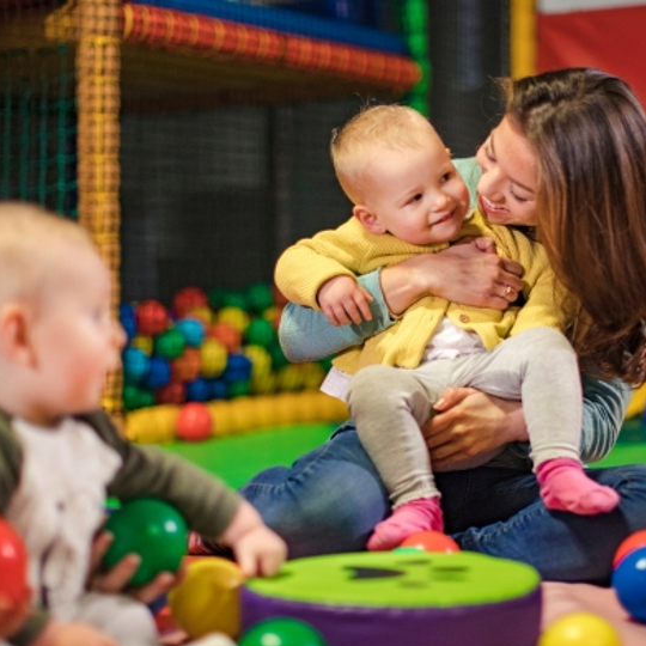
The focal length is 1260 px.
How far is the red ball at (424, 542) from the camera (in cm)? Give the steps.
Opposite edges: (399, 546), (460, 549)
Real span ~ 6.4 cm
Span in pixels = sqrt((460 - 399)**2 + (549 - 546)**2) = 61 px
Depth = focal length * real span / span in pixels = 1260 * 6.4 / 61 = 132.2 cm
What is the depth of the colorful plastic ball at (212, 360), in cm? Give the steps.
Opposite edges: (212, 337), (212, 378)
Real span ~ 9.3 cm
Span in pixels = 378 - 337 = 41 px
Depth = focal length * real span / span in pixels = 1260 * 9.3 / 41 = 285.8 cm
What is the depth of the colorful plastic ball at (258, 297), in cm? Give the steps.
Opposite edges: (259, 282), (259, 313)
Real span ~ 7.5 cm
Span in pixels = 313 - 282 = 31 px
Depth = focal length * real span / span in pixels = 1260 * 7.5 / 31 = 304.8 cm
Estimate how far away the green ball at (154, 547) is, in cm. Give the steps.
Opposite edges: (144, 497), (144, 585)
Real span ~ 7.0 cm
Span in pixels = 585 - 497 = 88 px
Depth = focal length * real span / span in pixels = 1260 * 7.0 / 88 = 100.2 cm
